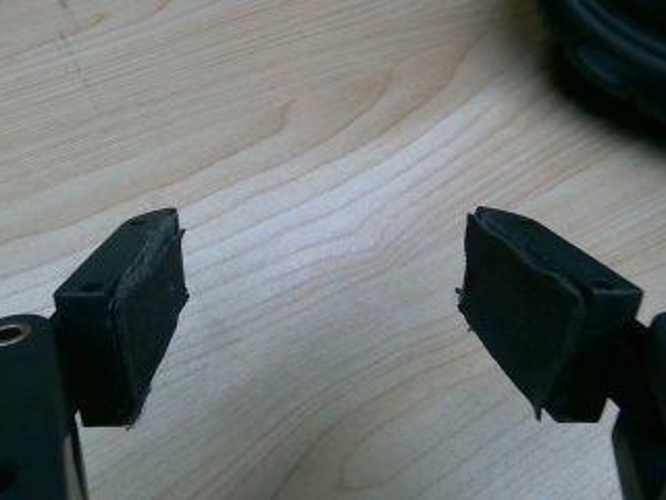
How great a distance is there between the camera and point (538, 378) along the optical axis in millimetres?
82

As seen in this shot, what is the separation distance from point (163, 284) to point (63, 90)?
140mm

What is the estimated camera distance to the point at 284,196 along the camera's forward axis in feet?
0.527

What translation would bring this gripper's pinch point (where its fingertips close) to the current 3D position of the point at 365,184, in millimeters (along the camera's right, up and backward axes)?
(16, 19, -59)

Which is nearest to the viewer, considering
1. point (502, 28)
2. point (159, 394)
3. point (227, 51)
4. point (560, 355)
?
point (560, 355)

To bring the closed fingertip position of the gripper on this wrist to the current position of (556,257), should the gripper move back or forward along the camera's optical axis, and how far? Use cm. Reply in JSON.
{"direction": "back", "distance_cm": 2.6}

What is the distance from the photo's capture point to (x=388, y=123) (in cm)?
18.5

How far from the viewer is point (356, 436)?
122 mm

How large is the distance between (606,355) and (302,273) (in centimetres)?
8.9

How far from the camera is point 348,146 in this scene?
17.6 cm

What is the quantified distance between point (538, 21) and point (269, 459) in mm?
235

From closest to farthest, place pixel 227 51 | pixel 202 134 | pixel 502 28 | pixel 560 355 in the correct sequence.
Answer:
pixel 560 355, pixel 202 134, pixel 227 51, pixel 502 28

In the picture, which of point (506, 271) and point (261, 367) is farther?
point (261, 367)

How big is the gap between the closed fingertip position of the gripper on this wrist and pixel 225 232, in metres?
0.054

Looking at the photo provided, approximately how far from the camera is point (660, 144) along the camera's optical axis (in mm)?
193

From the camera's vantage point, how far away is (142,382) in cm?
7.7

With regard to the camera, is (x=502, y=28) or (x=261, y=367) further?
(x=502, y=28)

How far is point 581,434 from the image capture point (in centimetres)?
12.8

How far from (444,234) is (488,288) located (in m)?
0.064

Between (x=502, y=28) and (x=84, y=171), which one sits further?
(x=502, y=28)

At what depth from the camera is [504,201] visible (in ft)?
0.556

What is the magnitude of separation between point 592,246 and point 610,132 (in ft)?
0.203

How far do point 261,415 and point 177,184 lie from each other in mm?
86

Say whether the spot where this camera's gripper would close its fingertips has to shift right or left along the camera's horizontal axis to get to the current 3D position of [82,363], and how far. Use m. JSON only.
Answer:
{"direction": "left", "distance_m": 0.036}

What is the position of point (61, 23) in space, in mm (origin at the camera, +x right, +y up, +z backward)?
(-128, 106, -201)

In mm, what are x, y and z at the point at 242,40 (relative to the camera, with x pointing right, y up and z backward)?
(-42, 96, -205)

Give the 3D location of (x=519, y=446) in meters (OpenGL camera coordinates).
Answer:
(0.050, -0.053, -0.125)
